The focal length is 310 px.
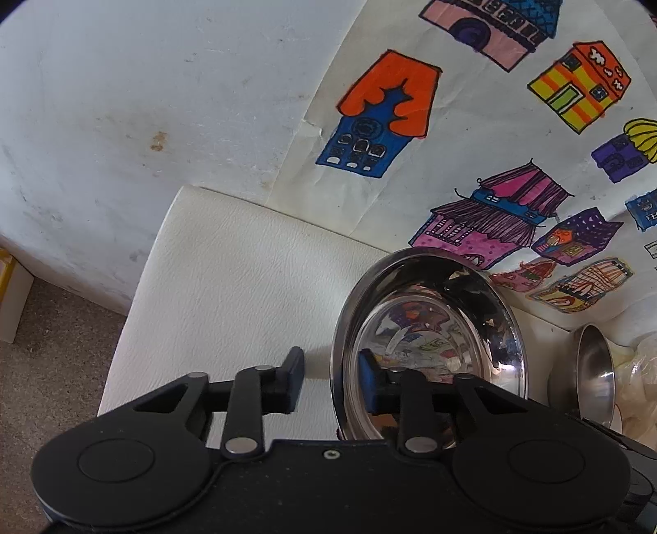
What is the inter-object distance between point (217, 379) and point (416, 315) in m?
0.119

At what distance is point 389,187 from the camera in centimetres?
17.1

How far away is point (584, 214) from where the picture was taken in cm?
14.3

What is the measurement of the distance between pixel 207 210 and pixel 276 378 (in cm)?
12.9

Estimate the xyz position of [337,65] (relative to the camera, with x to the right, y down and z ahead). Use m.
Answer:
(0.003, -0.093, 0.107)

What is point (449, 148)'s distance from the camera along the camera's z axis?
13.5 cm

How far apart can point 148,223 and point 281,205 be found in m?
0.145

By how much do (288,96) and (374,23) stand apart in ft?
0.180

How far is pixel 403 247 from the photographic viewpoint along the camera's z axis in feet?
0.716

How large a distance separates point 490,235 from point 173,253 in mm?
205

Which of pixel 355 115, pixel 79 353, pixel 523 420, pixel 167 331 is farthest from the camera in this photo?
pixel 79 353

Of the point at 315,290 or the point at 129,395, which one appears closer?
the point at 129,395

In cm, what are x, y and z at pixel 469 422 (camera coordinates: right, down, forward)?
(3.5, 3.6, 6.7)

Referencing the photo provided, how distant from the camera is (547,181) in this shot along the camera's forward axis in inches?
5.30

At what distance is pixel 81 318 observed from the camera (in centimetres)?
62.5

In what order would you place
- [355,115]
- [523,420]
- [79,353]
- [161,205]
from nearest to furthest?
[523,420], [355,115], [161,205], [79,353]

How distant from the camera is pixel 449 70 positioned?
3.85 inches

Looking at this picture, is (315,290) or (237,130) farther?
(315,290)

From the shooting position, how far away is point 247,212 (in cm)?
19.2

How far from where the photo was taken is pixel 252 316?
0.172 meters

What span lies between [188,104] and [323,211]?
0.110 meters

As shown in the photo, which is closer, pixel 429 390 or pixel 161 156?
pixel 429 390

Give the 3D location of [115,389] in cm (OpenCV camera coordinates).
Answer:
(-11.8, 5.8, 12.9)
